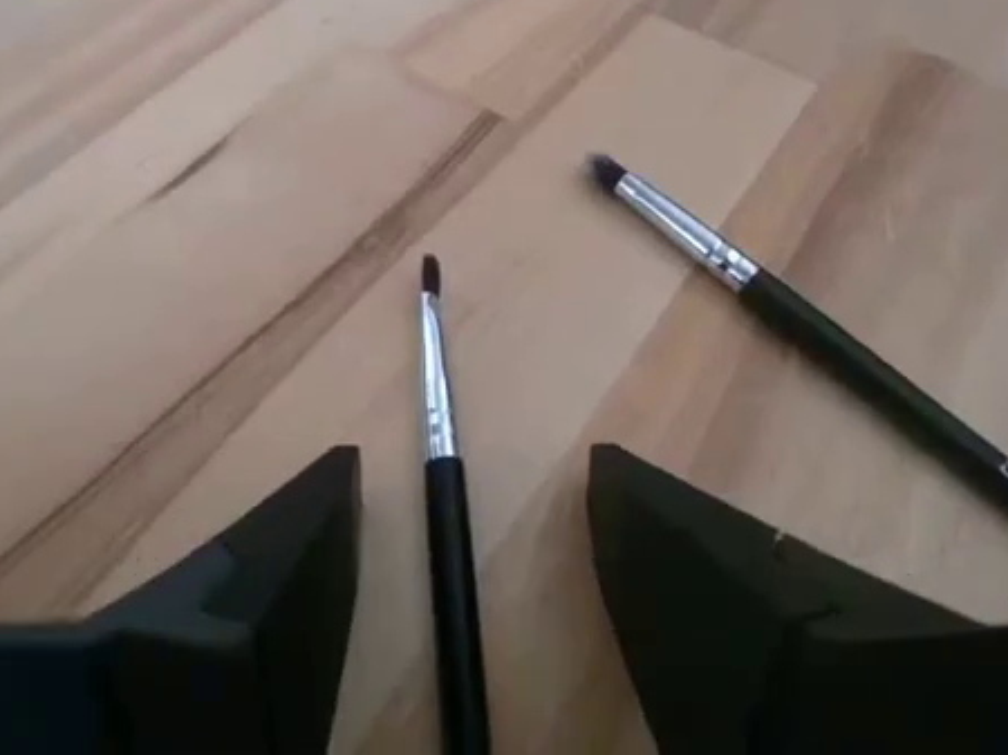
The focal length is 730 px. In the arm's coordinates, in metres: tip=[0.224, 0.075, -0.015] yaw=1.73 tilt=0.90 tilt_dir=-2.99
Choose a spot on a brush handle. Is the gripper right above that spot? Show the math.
Brush handle: at (950, 440)
Going straight down, the gripper lands at: (476, 492)
Gap right in the image ~ 0.076 m
Gap up in the image ~ 0.007 m
Image right, in the arm's axes = (cos(yaw), sin(yaw)) = (cos(1.73), sin(1.73)) = (-0.159, 0.987)
Image up, in the arm's axes = (-sin(yaw), cos(yaw)) = (-0.987, -0.159)
Move = gap right * image right + gap up * image up = 0.076 * (-0.159, 0.987) + 0.007 * (-0.987, -0.159) = (-0.019, 0.074) m
Goal = tip + move = (0.224, 0.075) + (-0.019, 0.074) = (0.205, 0.149) m
Length of the move = sqrt((-0.019)**2 + 0.074**2) = 0.076 m
Lined up (within 0.02 m)? 0.076 >= 0.02, so no
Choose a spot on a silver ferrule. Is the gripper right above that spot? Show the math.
Silver ferrule: at (666, 216)
Going straight down, the gripper lands at: (476, 492)
Gap right in the image ~ 0.038 m
Gap up in the image ~ 0.053 m
Image right, in the arm's axes = (cos(yaw), sin(yaw)) = (cos(1.73), sin(1.73)) = (-0.159, 0.987)
Image up, in the arm's axes = (-sin(yaw), cos(yaw)) = (-0.987, -0.159)
Move = gap right * image right + gap up * image up = 0.038 * (-0.159, 0.987) + 0.053 * (-0.987, -0.159) = (-0.058, 0.029) m
Goal = tip + move = (0.224, 0.075) + (-0.058, 0.029) = (0.166, 0.104) m
Length of the move = sqrt((-0.058)**2 + 0.029**2) = 0.065 m
Lined up (within 0.02 m)? 0.065 >= 0.02, so no
